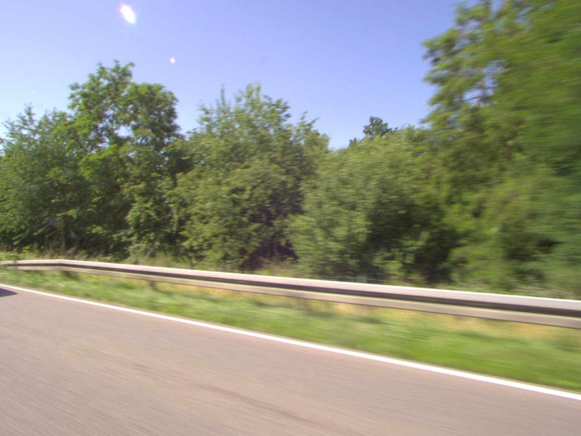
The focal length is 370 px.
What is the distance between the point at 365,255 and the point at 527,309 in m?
6.23

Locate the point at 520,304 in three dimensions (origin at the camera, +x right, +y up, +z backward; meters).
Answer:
(7.35, -2.67, -11.56)

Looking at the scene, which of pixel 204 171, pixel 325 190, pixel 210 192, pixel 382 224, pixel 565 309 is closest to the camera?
pixel 565 309

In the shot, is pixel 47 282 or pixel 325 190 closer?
pixel 47 282

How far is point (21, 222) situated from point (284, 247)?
15661 millimetres

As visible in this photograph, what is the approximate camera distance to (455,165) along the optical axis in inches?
676

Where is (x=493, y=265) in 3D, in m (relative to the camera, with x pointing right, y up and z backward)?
(7.38, -1.67, -13.21)

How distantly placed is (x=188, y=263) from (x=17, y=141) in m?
12.4

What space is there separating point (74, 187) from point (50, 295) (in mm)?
16869

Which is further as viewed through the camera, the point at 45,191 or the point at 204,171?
the point at 45,191

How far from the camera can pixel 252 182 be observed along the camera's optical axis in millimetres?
18091

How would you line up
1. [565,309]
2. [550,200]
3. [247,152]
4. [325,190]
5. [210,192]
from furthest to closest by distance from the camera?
1. [247,152]
2. [210,192]
3. [325,190]
4. [565,309]
5. [550,200]

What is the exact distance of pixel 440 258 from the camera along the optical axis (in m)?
16.7

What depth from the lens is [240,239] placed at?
72.7 feet

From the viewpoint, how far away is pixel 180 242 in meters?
21.5

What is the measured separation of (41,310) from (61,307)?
356 millimetres

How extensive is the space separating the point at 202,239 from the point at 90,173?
25.3 ft

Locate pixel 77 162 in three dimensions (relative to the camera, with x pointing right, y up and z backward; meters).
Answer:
(-13.53, 3.41, -23.63)

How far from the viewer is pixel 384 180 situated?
14.5 metres

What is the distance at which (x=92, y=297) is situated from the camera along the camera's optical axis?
865 cm

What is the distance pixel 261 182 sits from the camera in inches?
774

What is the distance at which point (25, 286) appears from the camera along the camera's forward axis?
33.2 ft

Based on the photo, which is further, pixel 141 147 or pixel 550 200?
pixel 141 147
